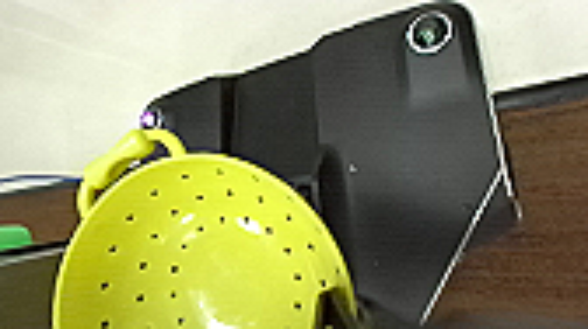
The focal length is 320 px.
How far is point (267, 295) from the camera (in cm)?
14.7
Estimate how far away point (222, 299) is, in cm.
15.1
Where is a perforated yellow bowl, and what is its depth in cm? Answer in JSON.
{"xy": [204, 250], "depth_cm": 15.5}
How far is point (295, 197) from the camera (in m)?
0.132
